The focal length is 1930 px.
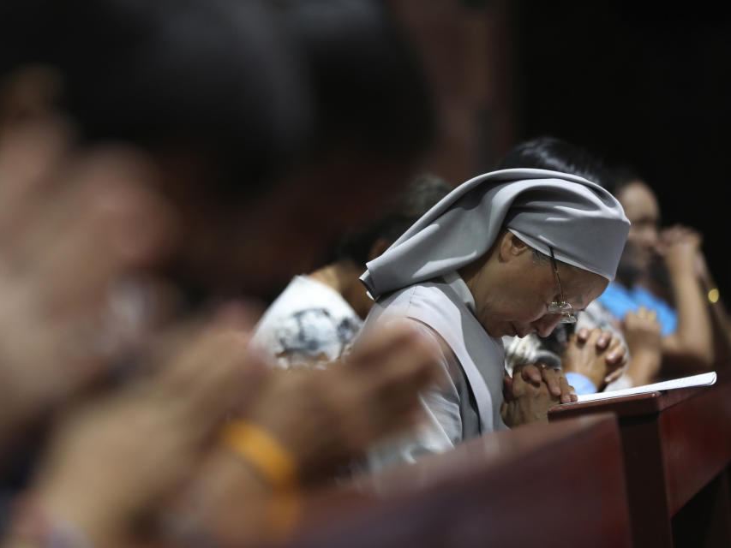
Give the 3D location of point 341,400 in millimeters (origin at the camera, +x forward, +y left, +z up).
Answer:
(2141, 27, -140)

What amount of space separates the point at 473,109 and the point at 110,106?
12.9 m

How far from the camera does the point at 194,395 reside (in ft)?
6.55

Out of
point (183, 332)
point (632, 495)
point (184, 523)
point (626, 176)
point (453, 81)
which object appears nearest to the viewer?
point (184, 523)

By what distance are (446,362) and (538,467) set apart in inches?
77.2

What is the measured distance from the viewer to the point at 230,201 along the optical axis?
6.95 ft

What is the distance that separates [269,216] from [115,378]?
0.94 ft

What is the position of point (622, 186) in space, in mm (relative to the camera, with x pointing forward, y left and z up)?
(8389, -1116, 381)

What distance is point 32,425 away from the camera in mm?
1750

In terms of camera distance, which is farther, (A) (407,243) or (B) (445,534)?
(A) (407,243)

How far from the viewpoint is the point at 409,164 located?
7.99 feet

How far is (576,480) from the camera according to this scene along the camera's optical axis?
2.94 m

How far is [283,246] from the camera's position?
2281 millimetres

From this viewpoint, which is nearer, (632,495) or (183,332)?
(183,332)

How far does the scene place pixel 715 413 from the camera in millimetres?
6053

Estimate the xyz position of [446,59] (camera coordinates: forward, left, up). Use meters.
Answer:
(14.66, -0.62, 1.63)

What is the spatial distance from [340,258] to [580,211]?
1682 millimetres

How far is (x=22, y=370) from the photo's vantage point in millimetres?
1679

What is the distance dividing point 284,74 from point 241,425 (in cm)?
40

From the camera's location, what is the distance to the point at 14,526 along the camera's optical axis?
64.4 inches

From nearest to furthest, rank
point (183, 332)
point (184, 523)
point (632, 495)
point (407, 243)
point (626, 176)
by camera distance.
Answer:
1. point (184, 523)
2. point (183, 332)
3. point (632, 495)
4. point (407, 243)
5. point (626, 176)

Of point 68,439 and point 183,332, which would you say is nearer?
point 68,439

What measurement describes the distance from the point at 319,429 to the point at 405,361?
0.87 feet
